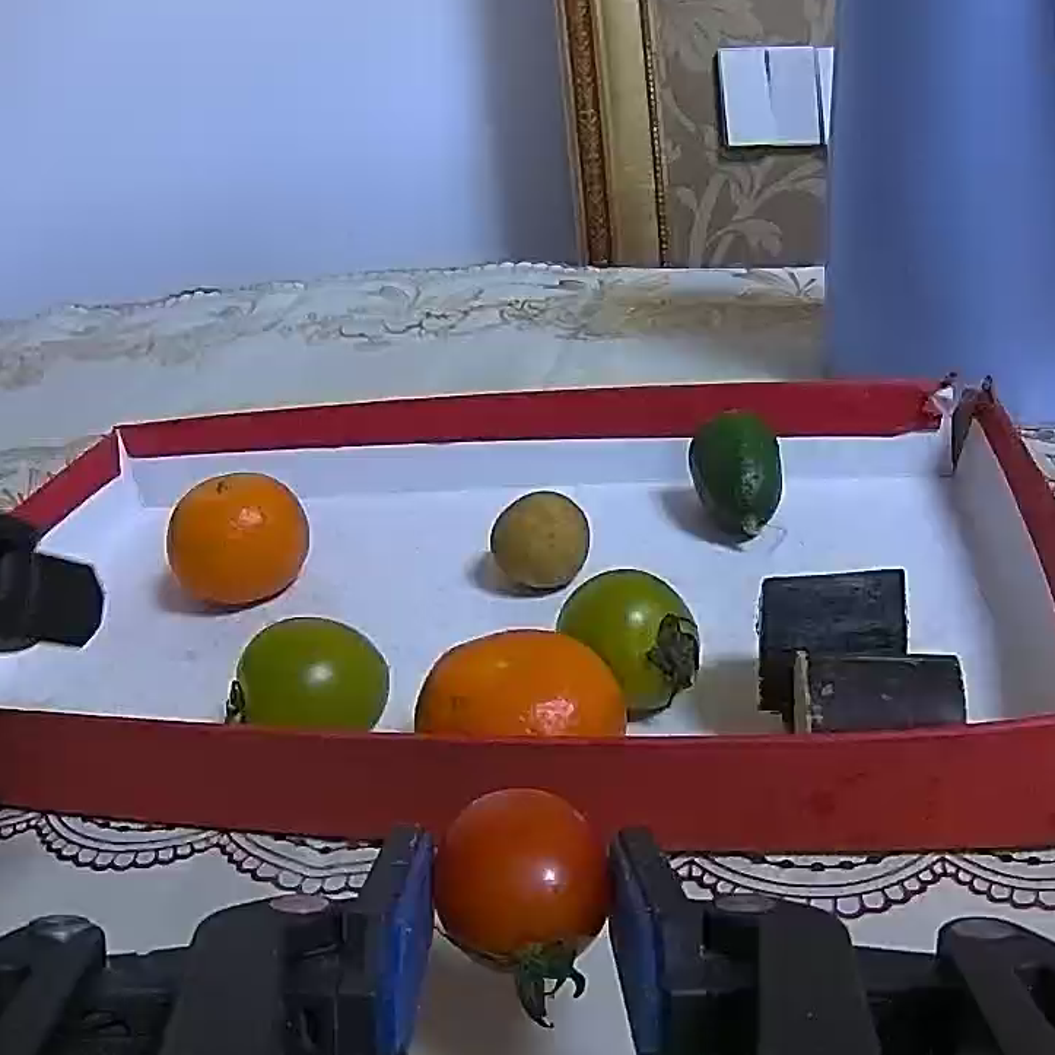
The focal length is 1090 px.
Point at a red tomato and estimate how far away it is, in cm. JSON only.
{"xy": [518, 867], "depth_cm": 12.2}
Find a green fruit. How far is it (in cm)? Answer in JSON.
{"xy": [632, 616], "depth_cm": 25.3}
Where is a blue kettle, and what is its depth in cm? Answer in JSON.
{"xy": [1006, 241], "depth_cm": 37.9}
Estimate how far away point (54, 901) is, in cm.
22.5
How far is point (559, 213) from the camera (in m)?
1.022
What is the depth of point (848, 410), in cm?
36.1
